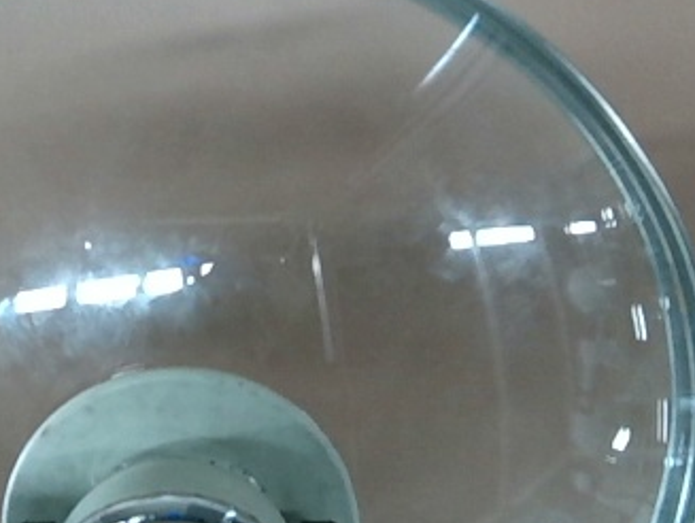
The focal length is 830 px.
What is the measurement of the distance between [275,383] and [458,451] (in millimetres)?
80

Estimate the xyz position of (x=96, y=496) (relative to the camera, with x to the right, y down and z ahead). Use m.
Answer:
(-0.043, 0.040, 0.137)

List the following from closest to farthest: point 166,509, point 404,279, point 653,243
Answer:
point 166,509 → point 653,243 → point 404,279

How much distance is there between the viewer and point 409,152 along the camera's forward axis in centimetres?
30.6

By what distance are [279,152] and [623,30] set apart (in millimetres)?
161

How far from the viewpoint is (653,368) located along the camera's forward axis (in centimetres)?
20.6

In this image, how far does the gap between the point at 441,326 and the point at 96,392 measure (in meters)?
0.207

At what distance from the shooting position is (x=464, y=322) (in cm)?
33.9

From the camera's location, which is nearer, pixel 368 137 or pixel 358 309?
pixel 368 137

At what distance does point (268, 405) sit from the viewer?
0.523ft

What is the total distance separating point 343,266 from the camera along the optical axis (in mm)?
338

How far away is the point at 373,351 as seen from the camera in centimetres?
34.9

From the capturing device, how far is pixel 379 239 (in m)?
0.333

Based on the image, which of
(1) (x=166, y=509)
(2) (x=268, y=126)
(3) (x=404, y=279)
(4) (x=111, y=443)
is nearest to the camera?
(1) (x=166, y=509)

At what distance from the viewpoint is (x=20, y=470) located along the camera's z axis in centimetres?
15.2

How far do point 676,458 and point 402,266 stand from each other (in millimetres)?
147

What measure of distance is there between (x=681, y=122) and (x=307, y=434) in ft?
0.925

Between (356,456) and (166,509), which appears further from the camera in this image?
(356,456)

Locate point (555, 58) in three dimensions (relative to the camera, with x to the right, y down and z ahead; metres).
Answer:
(0.043, -0.043, 0.180)

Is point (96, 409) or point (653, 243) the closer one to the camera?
point (96, 409)

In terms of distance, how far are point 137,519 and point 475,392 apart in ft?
0.761

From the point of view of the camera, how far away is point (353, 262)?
338mm

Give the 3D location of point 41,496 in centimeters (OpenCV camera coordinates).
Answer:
(-5.9, 4.5, 15.3)
